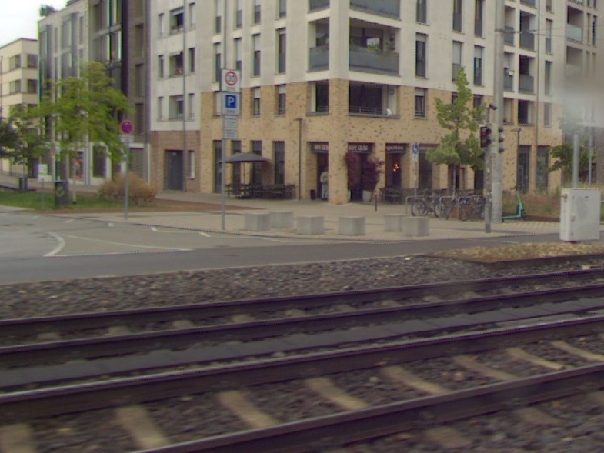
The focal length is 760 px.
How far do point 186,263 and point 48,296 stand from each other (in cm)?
244

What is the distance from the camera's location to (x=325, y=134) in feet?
122

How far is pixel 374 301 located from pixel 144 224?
40.3ft

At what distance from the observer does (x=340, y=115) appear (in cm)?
3679

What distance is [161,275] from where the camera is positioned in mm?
10840

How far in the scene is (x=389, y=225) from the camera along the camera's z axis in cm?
2067

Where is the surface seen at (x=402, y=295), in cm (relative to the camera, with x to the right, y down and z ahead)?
(130, 85, 974)

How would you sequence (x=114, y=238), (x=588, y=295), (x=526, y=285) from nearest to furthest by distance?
1. (x=588, y=295)
2. (x=526, y=285)
3. (x=114, y=238)

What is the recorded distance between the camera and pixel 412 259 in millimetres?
11854

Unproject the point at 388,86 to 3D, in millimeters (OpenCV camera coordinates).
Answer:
(4614, -7165, 40001)

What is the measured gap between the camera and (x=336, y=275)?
1089cm

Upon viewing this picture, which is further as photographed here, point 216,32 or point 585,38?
point 585,38

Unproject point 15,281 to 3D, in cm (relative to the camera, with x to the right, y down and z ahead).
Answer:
(-346, 62, 1027)

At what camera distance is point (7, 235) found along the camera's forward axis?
17342 mm

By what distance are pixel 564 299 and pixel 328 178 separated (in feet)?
95.5

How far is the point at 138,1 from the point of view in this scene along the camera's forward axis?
61.2 metres

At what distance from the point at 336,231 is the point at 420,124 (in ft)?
78.4

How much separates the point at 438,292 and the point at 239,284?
102 inches

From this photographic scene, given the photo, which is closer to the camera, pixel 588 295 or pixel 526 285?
pixel 588 295

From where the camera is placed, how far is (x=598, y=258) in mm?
12702

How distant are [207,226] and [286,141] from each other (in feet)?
68.5

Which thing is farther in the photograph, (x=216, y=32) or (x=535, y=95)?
(x=535, y=95)

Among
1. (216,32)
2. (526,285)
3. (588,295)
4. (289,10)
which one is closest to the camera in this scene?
(588,295)
